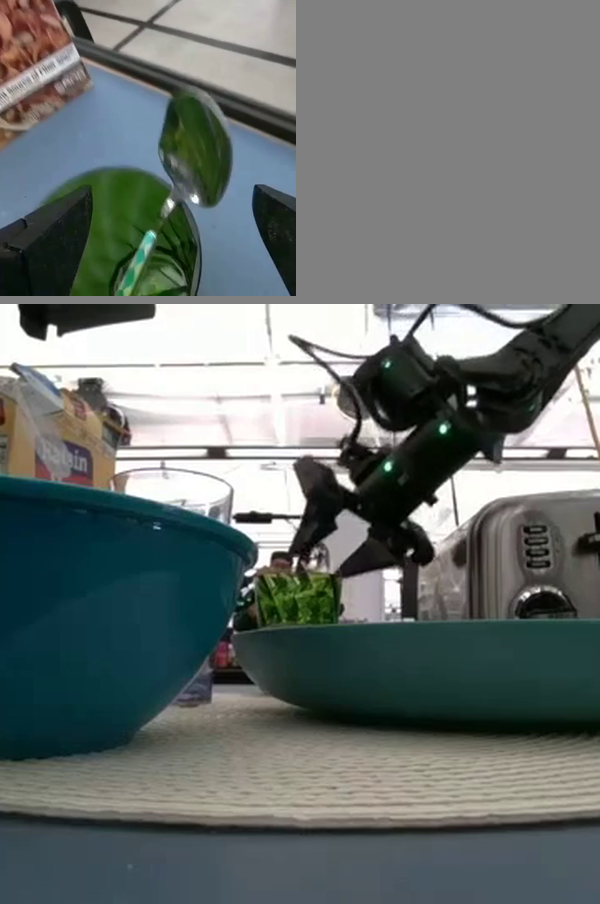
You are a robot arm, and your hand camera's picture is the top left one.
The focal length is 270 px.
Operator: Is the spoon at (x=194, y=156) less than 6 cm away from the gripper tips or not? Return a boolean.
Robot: True
